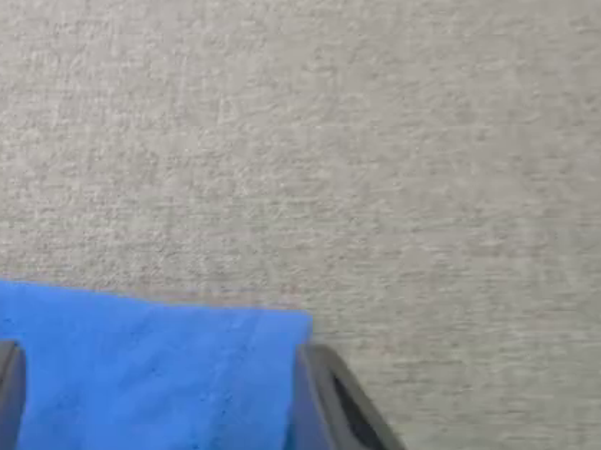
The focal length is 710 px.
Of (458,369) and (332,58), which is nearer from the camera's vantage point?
(458,369)

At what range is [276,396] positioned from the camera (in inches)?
6.20

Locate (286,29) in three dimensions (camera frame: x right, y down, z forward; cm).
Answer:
(-0.5, -6.1, 23.1)

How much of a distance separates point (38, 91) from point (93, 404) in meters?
0.11

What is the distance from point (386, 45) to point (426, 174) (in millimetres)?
49

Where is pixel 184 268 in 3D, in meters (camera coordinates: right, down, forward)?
(-0.030, 0.011, 0.184)

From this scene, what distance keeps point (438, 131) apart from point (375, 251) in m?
0.04

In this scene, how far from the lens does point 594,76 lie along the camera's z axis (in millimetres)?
226

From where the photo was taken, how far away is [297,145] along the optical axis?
20.6 cm

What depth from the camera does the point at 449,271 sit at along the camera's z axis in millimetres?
189

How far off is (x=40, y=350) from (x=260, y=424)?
5.7 centimetres

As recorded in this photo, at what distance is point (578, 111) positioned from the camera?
219mm

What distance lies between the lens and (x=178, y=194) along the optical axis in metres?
0.20

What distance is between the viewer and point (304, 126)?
0.691 feet

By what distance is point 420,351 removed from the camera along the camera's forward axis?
178mm

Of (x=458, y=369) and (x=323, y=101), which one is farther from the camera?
(x=323, y=101)

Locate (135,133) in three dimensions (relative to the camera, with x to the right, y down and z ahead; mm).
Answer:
(-48, -27, 206)

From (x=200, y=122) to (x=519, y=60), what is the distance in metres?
0.10

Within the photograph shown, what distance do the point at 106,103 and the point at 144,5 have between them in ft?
0.14

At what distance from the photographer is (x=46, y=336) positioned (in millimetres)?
166
